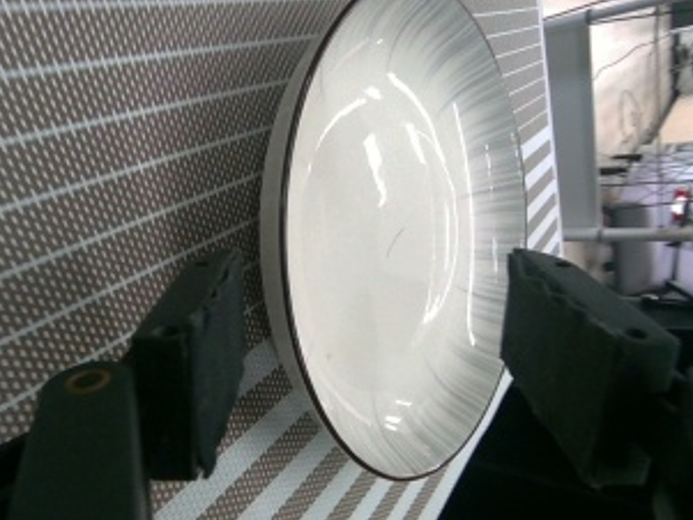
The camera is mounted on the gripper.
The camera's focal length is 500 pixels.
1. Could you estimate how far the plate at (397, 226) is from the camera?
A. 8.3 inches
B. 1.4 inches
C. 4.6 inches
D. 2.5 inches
A.
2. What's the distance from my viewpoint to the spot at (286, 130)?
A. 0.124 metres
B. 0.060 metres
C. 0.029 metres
A.
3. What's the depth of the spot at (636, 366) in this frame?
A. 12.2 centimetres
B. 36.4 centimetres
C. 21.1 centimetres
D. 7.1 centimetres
D.
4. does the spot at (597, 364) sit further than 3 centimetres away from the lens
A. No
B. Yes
B.
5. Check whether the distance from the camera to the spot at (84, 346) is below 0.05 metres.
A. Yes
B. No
B.
